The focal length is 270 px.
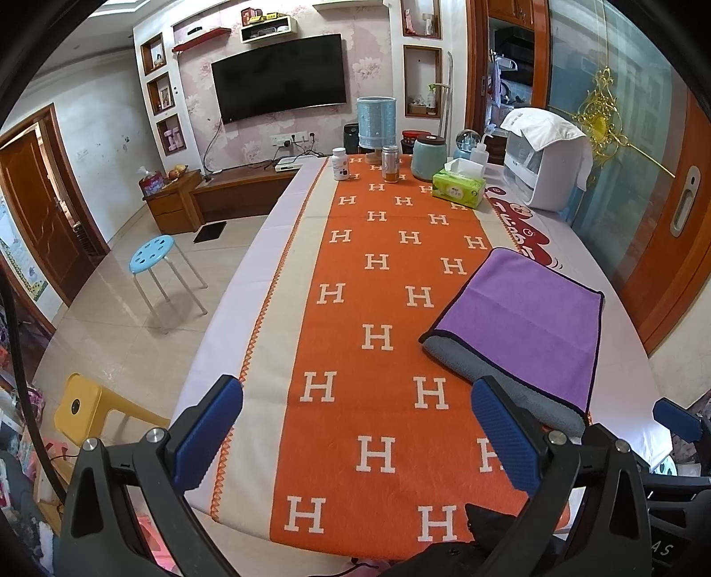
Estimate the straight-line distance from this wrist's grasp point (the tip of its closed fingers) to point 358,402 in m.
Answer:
0.224

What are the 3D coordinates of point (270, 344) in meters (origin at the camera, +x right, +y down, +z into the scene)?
(-0.127, 0.067, 0.402)

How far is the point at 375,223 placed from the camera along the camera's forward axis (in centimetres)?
61.0

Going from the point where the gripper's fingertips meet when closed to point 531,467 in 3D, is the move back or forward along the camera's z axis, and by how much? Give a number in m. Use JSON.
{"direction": "back", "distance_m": 0.072}

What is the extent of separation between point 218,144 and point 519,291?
2.648 m

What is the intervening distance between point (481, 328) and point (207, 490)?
0.457m

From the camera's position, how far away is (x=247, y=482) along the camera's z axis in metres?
0.261

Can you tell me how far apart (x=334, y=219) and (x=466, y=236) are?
12.33 inches

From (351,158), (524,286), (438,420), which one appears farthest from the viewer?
(351,158)

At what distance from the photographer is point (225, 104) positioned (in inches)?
66.92

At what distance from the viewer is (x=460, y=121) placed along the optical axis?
1501mm

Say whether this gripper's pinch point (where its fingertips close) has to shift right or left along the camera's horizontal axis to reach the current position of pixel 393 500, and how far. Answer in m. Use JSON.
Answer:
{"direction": "right", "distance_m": 0.045}

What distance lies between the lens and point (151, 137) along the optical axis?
84.24 inches

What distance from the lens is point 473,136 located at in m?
0.738

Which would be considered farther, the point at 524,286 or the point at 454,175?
the point at 454,175

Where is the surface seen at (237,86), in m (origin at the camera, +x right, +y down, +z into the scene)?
(-0.964, -1.773, 1.585)

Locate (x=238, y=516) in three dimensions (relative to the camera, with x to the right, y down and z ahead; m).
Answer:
(-0.138, 0.259, 0.228)

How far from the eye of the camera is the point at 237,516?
0.227m

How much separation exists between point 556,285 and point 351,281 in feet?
1.364

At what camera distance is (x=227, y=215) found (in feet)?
7.207

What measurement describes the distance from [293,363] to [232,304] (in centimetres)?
18.2

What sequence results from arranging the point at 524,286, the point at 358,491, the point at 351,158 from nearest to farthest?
the point at 358,491 → the point at 524,286 → the point at 351,158

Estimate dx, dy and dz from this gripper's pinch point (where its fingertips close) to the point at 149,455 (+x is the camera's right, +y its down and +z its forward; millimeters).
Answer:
(-60, 11, -76)

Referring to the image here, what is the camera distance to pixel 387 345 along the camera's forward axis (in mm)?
390

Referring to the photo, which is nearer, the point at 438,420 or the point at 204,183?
the point at 438,420

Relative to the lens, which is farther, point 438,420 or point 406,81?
point 406,81

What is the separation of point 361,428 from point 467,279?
1.067 ft
